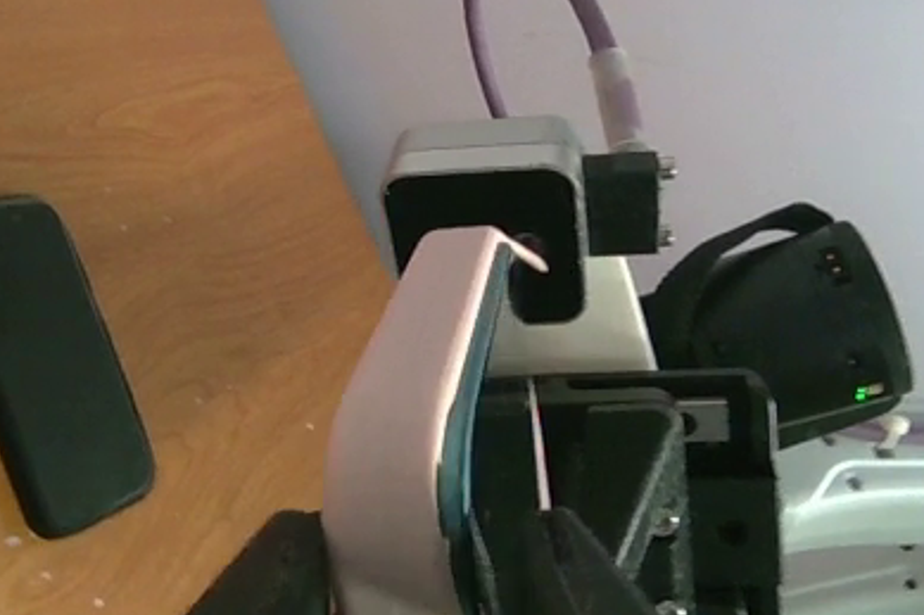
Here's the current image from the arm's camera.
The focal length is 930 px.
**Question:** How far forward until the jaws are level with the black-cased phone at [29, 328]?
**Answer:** 0.280 m

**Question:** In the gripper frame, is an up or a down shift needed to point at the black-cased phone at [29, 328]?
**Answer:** down

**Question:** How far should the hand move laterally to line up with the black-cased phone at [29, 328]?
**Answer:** 0.173 m to the left

